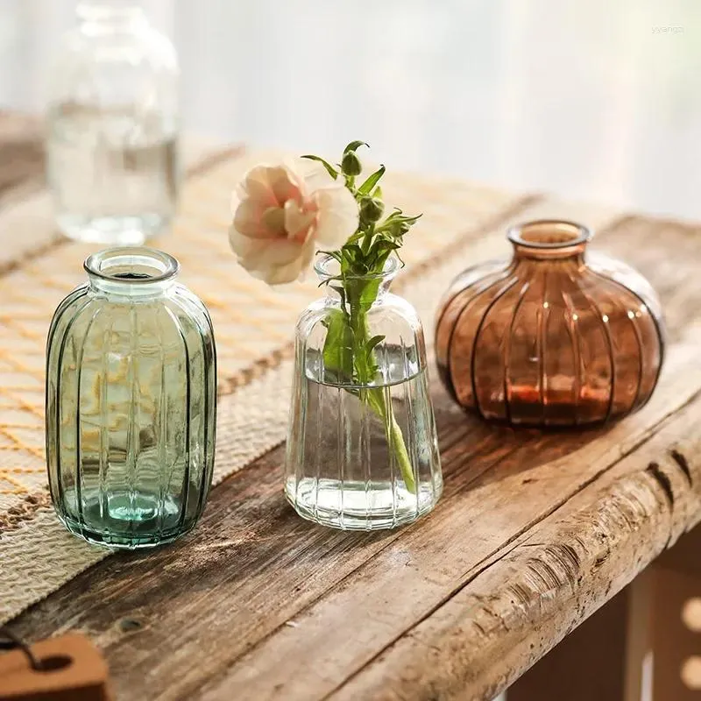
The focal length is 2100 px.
Work out how far the vase rim at (x=131, y=265) is from the green stem at (x=378, y=392).

11.9 centimetres

Is the amber glass vase at (x=549, y=333) nearer than 50 centimetres to the camera or not? Answer yes or no.

no

Please report the distance between the lens and the vase rim at (x=131, y=265).

89.3 centimetres

How far from the camera would you say the clear vase tapered body at (x=361, y=409) is?

91.1 centimetres

Of point (x=474, y=291) and the pink flower, which is a longer way from the camera?

point (x=474, y=291)

